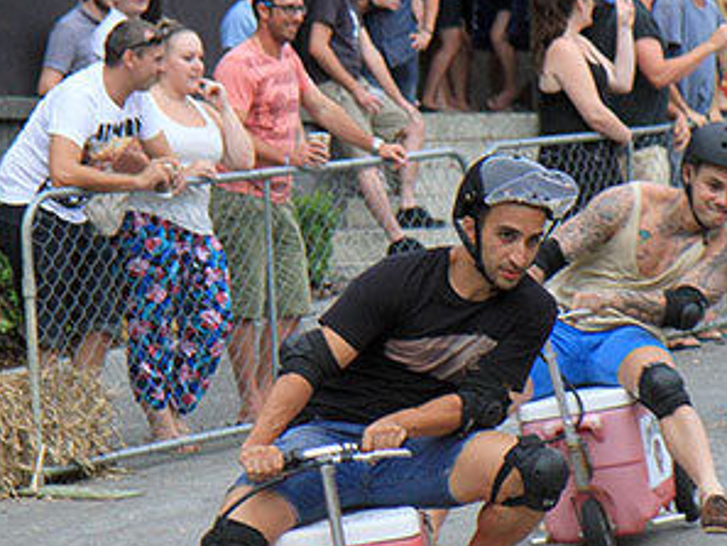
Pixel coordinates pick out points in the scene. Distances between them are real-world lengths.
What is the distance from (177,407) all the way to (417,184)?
4.30 metres

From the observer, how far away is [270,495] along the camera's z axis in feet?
17.6

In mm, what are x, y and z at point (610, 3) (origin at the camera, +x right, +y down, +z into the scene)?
(1767, -1924, 15317)

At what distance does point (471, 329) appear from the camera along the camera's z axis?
18.4 ft

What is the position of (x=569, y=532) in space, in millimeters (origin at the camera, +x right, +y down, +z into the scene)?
(710, 897, 7362)

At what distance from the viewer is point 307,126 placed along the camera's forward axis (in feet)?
46.4

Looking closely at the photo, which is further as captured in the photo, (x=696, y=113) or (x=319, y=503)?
(x=696, y=113)

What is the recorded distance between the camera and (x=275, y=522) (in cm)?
535

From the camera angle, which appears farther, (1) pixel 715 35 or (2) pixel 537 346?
(1) pixel 715 35

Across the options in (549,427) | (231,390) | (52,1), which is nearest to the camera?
(549,427)

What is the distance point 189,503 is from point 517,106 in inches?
348

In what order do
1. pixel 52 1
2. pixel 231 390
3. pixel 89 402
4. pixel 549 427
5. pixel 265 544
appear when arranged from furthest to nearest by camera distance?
pixel 52 1
pixel 231 390
pixel 89 402
pixel 549 427
pixel 265 544

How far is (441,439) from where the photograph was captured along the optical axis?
5.60m

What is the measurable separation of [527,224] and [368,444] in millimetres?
724

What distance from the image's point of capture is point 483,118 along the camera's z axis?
15421 millimetres

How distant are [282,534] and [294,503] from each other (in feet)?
0.53

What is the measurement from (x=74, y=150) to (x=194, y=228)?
25.5 inches

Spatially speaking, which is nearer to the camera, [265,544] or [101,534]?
[265,544]

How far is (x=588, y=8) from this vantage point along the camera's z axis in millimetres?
11884

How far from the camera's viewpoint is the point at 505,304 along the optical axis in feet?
18.6

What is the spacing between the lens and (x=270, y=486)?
5378 mm

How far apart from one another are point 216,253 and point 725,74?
14.7 ft

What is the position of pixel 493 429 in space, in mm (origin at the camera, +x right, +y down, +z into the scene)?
(346, 418, 5706)
